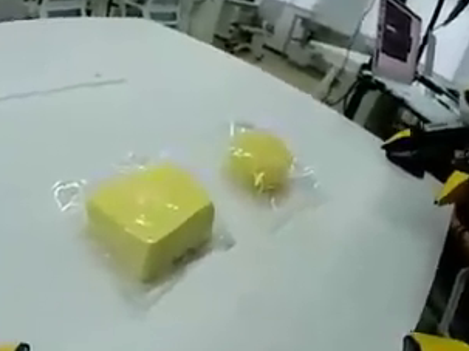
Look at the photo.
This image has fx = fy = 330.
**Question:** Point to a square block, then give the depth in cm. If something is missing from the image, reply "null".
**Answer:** (149, 218), 24.2cm

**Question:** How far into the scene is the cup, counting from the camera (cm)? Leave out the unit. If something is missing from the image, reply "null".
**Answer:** null

